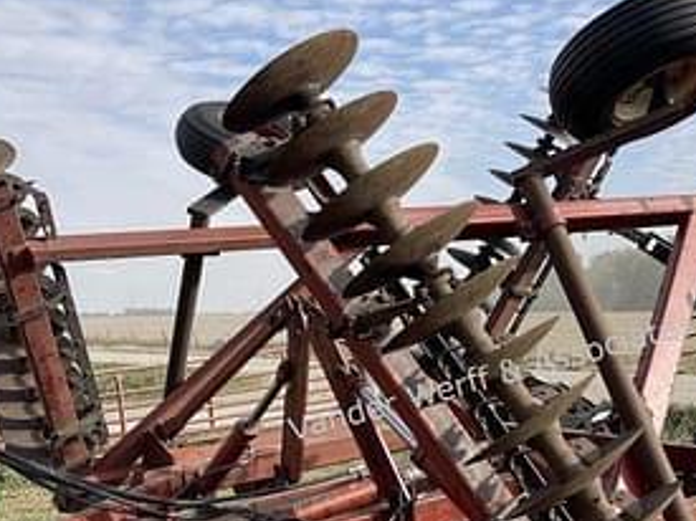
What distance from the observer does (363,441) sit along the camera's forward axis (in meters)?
4.42

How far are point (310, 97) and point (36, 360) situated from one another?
2.97 meters

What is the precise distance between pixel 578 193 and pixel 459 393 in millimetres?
3566

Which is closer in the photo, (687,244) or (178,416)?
(687,244)

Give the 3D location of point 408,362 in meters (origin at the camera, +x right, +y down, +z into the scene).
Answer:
(0.17, 0.29, 3.20)

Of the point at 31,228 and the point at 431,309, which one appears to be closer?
the point at 431,309

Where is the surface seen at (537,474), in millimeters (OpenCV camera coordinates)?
(586, 661, 3436)

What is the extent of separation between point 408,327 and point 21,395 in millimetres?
3141

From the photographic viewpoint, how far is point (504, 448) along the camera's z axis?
3.01 metres

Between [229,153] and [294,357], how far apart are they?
2041mm

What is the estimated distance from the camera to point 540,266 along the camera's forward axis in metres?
5.84

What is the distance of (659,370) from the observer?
13.0 ft

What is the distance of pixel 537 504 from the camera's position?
3049mm

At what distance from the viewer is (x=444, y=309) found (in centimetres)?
297

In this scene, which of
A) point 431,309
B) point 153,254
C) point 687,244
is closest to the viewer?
point 431,309

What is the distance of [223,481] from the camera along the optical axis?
5628 millimetres

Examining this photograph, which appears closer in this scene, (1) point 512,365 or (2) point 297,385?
(1) point 512,365

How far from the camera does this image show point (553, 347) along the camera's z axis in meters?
6.33

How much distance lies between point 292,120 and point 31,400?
305cm

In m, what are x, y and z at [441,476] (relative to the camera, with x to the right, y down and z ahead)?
(0.26, 0.61, 3.15)

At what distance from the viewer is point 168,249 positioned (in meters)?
5.33

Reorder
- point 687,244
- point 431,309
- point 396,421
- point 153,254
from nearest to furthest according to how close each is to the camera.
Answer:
point 431,309 → point 396,421 → point 687,244 → point 153,254

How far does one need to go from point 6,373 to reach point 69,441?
44cm
